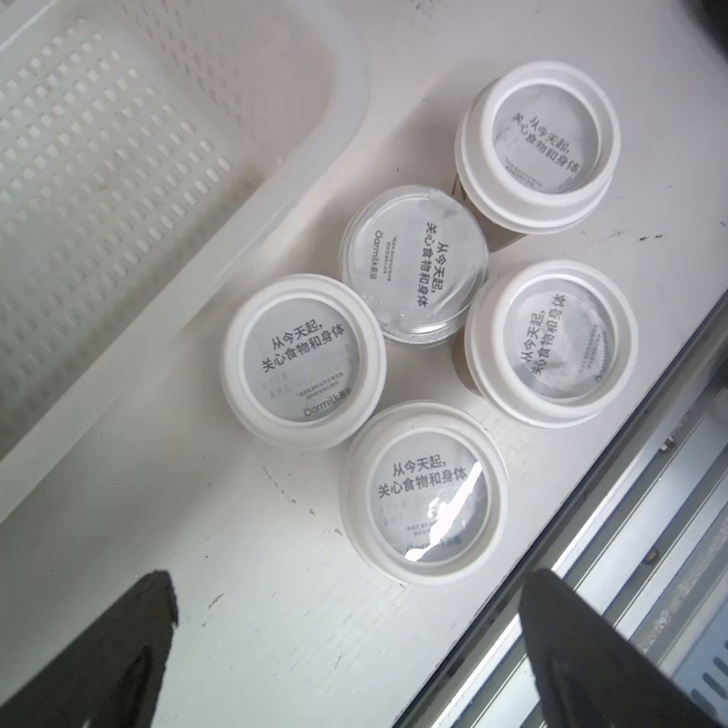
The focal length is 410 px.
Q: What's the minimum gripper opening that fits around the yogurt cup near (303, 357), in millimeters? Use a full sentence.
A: A gripper closing on the yogurt cup near (303, 357) needs an opening of about 69 mm.
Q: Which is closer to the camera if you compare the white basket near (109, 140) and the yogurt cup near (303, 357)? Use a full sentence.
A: Looking at the white basket near (109, 140) and the yogurt cup near (303, 357), the camera sits closer to the yogurt cup.
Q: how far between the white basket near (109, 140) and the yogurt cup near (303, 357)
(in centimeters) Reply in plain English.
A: Straight-line distance, the white basket near (109, 140) to the yogurt cup near (303, 357): 19.4 cm.
